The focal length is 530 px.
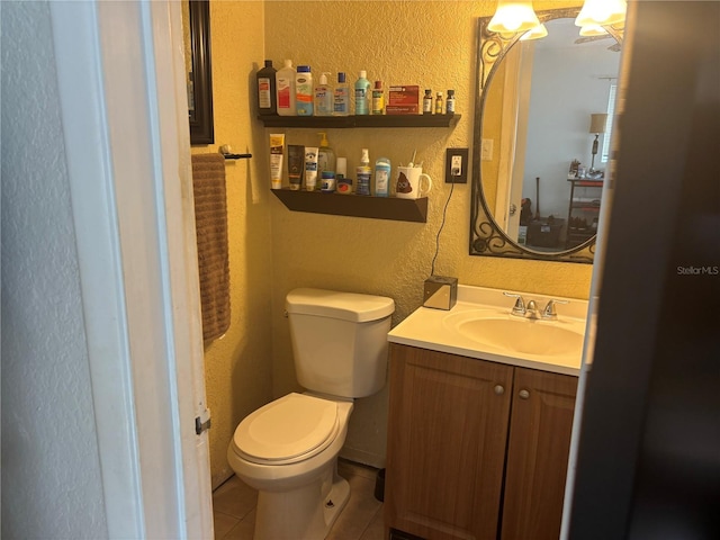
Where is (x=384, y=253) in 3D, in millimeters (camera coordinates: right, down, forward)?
(99, -66, 2156)

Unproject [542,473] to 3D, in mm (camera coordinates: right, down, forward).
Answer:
(538, 598, 1558)

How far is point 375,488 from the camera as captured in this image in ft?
7.33

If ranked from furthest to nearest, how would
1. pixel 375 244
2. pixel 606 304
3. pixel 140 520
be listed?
pixel 375 244, pixel 140 520, pixel 606 304

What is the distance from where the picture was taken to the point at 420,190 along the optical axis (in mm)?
1994

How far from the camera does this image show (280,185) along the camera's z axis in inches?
85.0

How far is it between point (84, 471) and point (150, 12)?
2.24ft

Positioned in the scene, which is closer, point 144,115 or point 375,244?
point 144,115

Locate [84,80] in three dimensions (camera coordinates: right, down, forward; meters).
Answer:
(-0.35, -0.24, 0.67)

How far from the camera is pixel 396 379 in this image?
174 centimetres

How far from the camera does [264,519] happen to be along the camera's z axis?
6.13 ft

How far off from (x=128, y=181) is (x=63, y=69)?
0.53ft

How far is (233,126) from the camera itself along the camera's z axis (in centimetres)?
203

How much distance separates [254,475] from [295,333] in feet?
1.91

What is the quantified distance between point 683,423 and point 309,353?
1698 millimetres

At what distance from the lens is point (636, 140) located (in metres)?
0.43

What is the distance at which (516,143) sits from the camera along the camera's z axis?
6.11 ft

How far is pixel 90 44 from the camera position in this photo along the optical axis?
650 millimetres

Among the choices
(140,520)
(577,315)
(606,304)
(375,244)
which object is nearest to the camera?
(606,304)

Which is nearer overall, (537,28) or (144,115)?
(144,115)

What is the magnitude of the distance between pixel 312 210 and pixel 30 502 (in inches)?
58.7

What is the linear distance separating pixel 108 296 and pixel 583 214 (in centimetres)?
156

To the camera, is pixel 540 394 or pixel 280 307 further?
pixel 280 307
